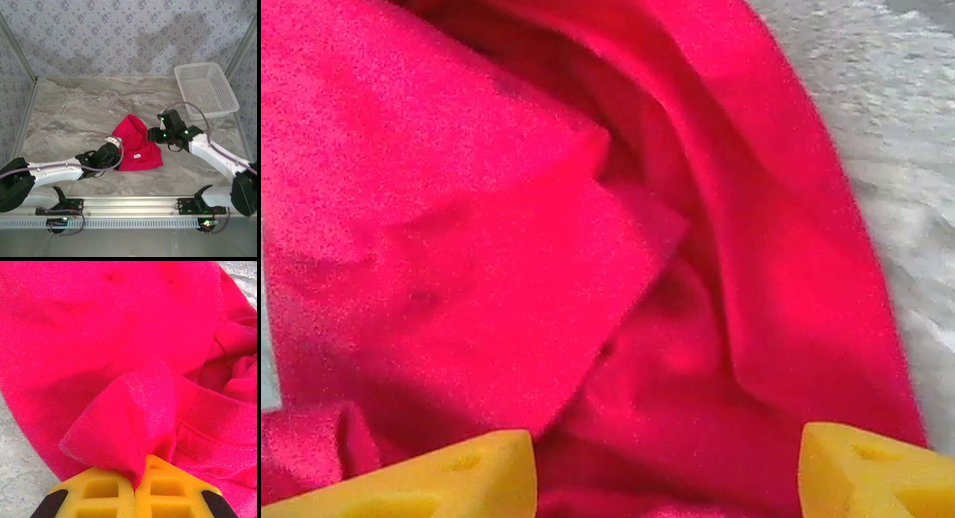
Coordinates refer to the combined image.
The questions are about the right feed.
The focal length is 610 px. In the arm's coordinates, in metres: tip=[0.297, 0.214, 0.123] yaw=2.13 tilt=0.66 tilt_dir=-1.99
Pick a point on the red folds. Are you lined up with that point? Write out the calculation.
Red folds: at (519, 209)
Spot straight below the gripper: (795, 370)
Error right in the picture ≈ -0.071 m
Error up in the picture ≈ 0.049 m
Picture right, in the arm's axes = (cos(yaw), sin(yaw)) = (cos(2.13), sin(2.13)) = (-0.531, 0.848)
Picture up, in the arm's axes = (-sin(yaw), cos(yaw)) = (-0.848, -0.531)
Move = error right × picture right + error up × picture up = -0.071 × (-0.531, 0.848) + 0.049 × (-0.848, -0.531) = (-0.004, -0.086) m
New position = tip + move = (0.297, 0.214) + (-0.004, -0.086) = (0.293, 0.128) m
Length of the move = √((-0.004)² + (-0.086)²) = 0.086 m
Lined up (within 0.02 m)? 0.086 ≥ 0.02, so no
